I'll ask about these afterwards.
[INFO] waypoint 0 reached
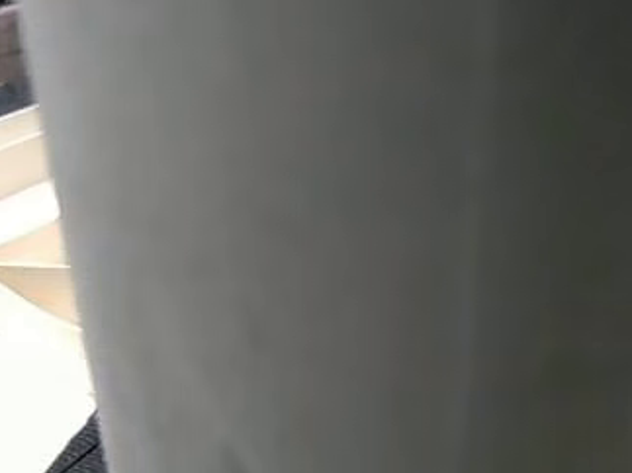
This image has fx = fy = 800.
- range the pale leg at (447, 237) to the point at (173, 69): 0.019 meters
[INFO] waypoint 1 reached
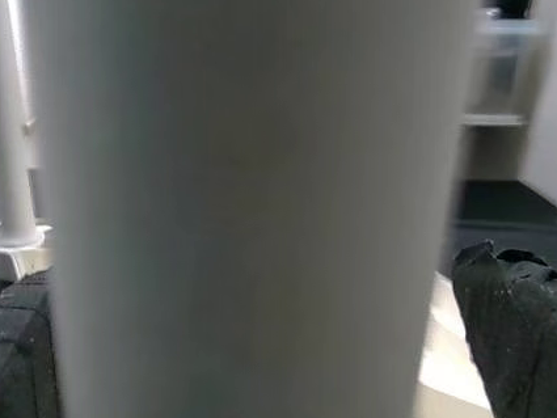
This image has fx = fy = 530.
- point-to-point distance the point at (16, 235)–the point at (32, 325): 0.497 meters
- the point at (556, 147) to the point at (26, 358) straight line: 0.918 meters
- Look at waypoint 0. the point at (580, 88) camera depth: 0.044 meters
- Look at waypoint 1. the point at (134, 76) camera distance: 0.053 meters
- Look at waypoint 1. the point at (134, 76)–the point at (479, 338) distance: 0.076 meters
